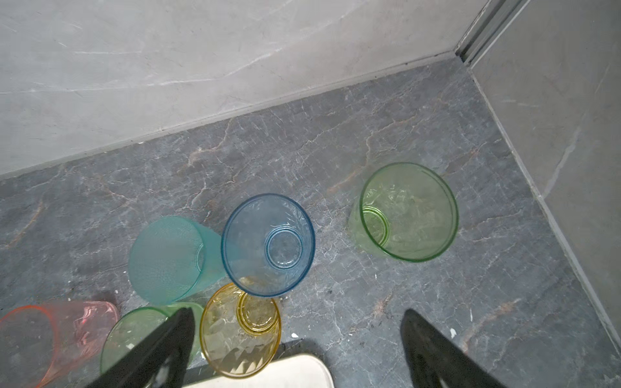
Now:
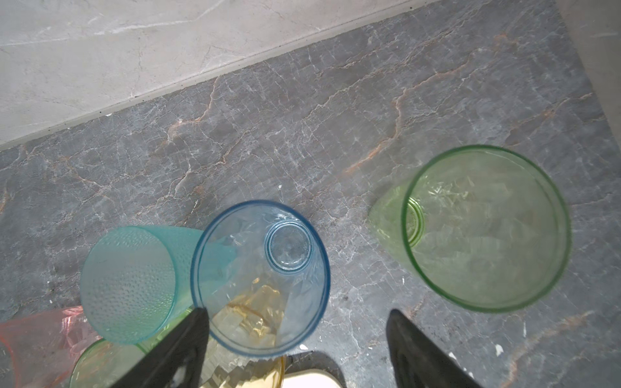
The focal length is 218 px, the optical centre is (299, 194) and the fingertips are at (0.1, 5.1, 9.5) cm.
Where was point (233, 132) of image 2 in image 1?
[242, 158]
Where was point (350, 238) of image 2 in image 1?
[333, 242]
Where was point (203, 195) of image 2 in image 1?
[214, 207]
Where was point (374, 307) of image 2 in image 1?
[353, 298]
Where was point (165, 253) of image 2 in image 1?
[199, 239]
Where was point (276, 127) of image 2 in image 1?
[276, 156]
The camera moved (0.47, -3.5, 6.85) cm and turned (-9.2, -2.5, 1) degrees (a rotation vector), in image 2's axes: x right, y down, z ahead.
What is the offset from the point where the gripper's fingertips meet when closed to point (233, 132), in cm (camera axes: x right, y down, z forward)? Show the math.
Same point in image 1: (242, 158)
Lens distortion: small
With the camera's turn undone = (242, 158) rotated by (9.2, 2.5, -1) degrees = (249, 122)
Disparity in x = 249 - 233 = 16 px
Pixels from centre = 249 - 299 = -50 px
Depth = (focal length * move right - pixels from centre * move ahead) / disparity = (218 * 0.47 - (-50) * 6.85) / 16 = (102.46 - (-342.5)) / 16 = 444.96 / 16 = 27.8 cm
Right of the camera: about -8.4 cm
Down from the camera: about -7.4 cm
Offset = (right, down, depth) - fingertips = (-8.4, -7.4, 27.8) - (0.1, 5.1, 9.5) = (-8.5, -12.5, 18.3) cm
Between the fingers? no
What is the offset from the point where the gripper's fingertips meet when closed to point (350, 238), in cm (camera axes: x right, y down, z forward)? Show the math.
Same point in image 1: (333, 242)
Lens distortion: small
With the camera's turn undone = (333, 242) rotated by (9.2, 2.5, -1) degrees = (343, 206)
Disparity in y = 206 - 238 = -32 px
Pixels from centre = 206 - 194 = 12 px
Depth = (focal length * move down - pixels from centre * move ahead) / disparity = (218 * (-3.5) - 12 * 6.85) / (-32) = (-763 - 82.2) / (-32) = -845.2 / (-32) = 26.4 cm
Right of the camera: about 6.3 cm
Down from the camera: about 5.0 cm
Offset = (right, down, depth) - fingertips = (6.3, 5.0, 26.4) - (0.1, 5.1, 9.5) = (6.2, -0.1, 16.9) cm
Between the fingers? no
